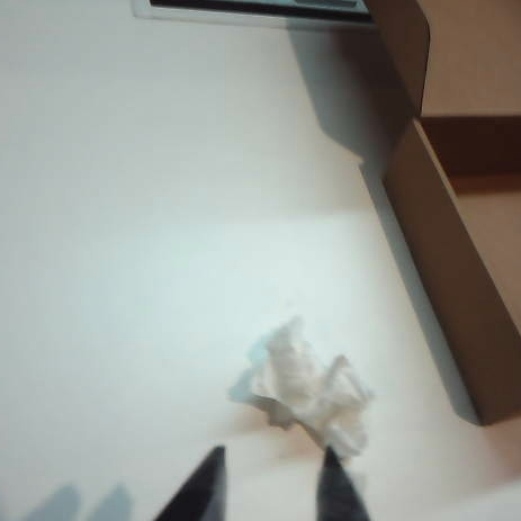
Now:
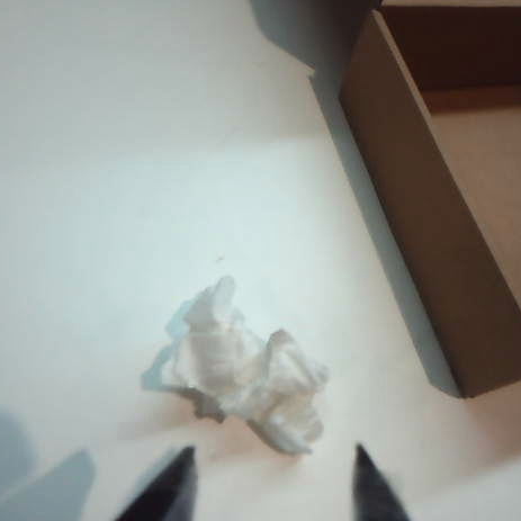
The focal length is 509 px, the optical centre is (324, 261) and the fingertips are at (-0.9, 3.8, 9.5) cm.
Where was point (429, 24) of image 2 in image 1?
[457, 129]
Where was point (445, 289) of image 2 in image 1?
[467, 335]
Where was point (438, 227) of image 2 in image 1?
[462, 285]
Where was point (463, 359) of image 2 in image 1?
[481, 392]
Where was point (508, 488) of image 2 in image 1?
[515, 502]
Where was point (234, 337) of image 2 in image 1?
[306, 359]
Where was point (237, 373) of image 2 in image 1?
[307, 387]
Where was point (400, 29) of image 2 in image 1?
[434, 135]
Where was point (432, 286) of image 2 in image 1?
[457, 332]
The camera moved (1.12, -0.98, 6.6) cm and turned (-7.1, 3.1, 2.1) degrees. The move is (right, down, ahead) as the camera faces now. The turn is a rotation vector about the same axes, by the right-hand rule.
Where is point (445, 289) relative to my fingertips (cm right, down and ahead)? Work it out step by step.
In image 1: (467, 335)
Lens distortion: small
With the camera's turn undone = (467, 335) rotated by (7.1, -3.1, -2.1) degrees = (438, 266)
Parallax in y = 266 − 289 = -23 px
Pixels from centre = 266 − 261 = 5 px
Depth = (focal length × move down − pixels from centre × move ahead) ÷ parallax = (509 × (-0.98) − 5 × 6.6) ÷ (-23) = (-498.82 − 33) ÷ (-23) = -531.82 ÷ (-23) = 23.1 cm
Right of the camera = (x − centre x) × depth ÷ focal length = (445 − 324) × 23.1 ÷ 509 = 5.5 cm
Down from the camera = (y − centre y) × depth ÷ focal length = (289 − 261) × 23.1 ÷ 509 = 1.3 cm
Offset = (right, down, depth) − fingertips = (5.5, 1.3, 23.1) − (-0.9, 3.8, 9.5) = (6.4, -2.5, 13.6) cm
Would the fingertips close on that exact spot? no
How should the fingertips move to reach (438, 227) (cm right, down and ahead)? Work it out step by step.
In image 1: (462, 285)
Lens distortion: small, but the shift is too small to rely on once the turn is undone
Estimated depth ≈ 23.4 cm
Right of the camera = (x − centre x) × depth ÷ focal length = (438 − 324) × 23.4 ÷ 509 = 5.2 cm
Down from the camera = (y − centre y) × depth ÷ focal length = (227 − 261) × 23.4 ÷ 509 = -1.6 cm
Offset = (right, down, depth) − fingertips = (5.2, -1.6, 23.4) − (-0.9, 3.8, 9.5) = (6.1, -5.4, 13.9) cm
Would the fingertips close on that exact spot? no
